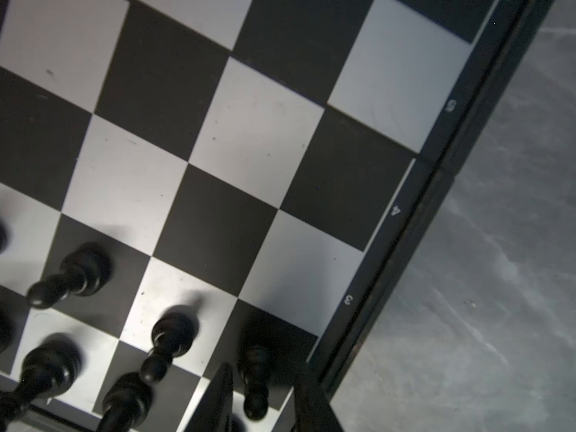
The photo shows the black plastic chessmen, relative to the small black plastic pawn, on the left.
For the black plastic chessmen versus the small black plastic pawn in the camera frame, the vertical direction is up.
